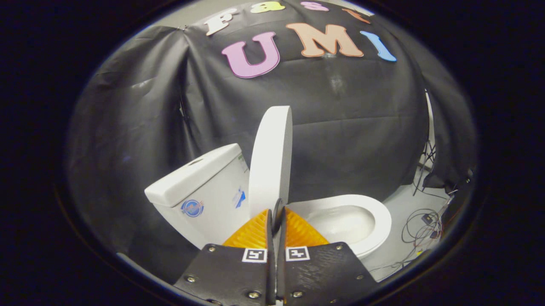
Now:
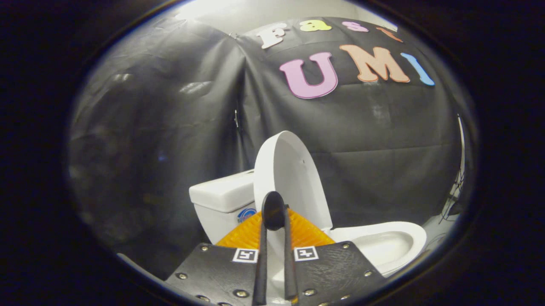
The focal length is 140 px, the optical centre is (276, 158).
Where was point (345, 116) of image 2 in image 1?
[287, 91]
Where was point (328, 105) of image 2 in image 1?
[270, 82]
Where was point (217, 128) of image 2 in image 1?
[164, 123]
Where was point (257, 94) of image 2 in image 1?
[199, 80]
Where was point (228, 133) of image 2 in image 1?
[174, 125]
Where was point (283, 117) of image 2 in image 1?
[227, 98]
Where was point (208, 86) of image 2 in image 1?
[149, 84]
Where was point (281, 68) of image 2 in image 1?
[223, 51]
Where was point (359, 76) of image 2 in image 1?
[303, 52]
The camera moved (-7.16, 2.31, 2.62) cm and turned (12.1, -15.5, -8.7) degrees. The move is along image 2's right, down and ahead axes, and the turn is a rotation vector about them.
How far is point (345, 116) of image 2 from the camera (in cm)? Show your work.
Match in image 1: (287, 91)
Lens distortion: too large to triangulate
Depth by eye: about 59.5 cm
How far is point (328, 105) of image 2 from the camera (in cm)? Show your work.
Match in image 1: (270, 82)
Lens distortion: too large to triangulate
Depth by eye: about 62.9 cm
